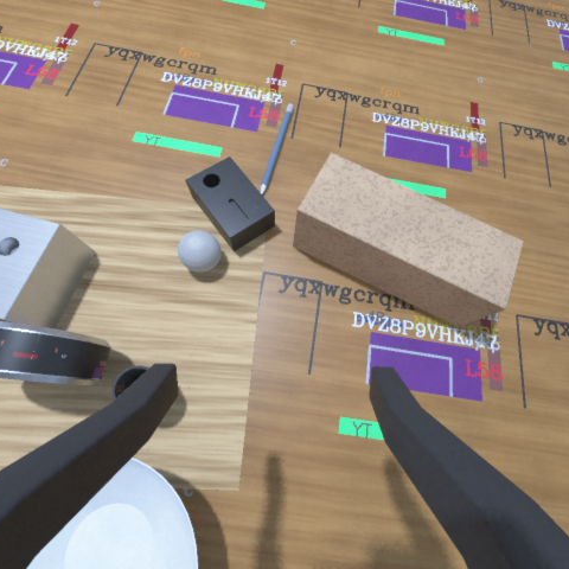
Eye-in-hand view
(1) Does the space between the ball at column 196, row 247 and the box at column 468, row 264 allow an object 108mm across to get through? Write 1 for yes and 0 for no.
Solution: 0
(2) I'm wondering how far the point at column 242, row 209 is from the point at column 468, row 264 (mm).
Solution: 213
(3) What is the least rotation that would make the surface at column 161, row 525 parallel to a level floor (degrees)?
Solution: 44
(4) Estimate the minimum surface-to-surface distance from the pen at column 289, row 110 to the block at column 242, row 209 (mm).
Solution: 7
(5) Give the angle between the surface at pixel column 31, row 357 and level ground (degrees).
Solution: 27
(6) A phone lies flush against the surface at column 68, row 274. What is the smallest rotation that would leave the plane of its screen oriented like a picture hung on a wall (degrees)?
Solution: 0
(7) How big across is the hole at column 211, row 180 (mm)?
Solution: 17
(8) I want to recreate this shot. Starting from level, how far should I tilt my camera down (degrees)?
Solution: 71
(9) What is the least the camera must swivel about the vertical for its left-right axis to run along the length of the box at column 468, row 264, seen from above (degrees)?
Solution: 27
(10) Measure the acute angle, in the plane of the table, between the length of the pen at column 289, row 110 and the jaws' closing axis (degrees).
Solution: 78
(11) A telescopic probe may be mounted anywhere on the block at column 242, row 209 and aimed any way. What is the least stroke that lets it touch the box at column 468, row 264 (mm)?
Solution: 28
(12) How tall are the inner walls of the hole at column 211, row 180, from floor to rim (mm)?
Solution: 20
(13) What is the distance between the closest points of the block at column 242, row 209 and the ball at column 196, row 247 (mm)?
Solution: 9
